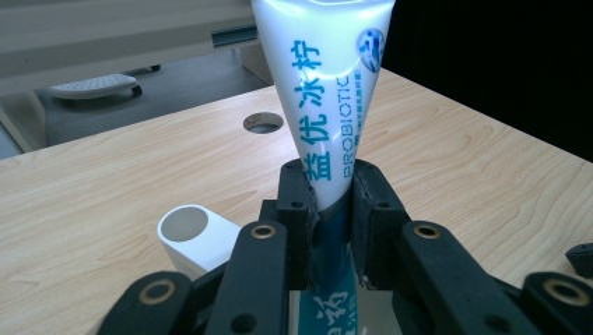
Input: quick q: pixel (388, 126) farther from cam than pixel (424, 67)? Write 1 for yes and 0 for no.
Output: 0
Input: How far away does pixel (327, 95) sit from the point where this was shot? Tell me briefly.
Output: Roughly 82 mm.
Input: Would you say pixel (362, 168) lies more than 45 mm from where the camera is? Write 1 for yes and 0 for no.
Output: 1
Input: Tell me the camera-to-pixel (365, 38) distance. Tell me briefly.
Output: Roughly 78 mm from the viewpoint.
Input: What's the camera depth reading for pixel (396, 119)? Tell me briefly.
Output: The depth is 378 mm.
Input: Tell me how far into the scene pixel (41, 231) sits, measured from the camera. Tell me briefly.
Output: Maybe 247 mm.
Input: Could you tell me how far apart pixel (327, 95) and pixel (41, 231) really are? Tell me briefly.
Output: Estimated: 283 mm.
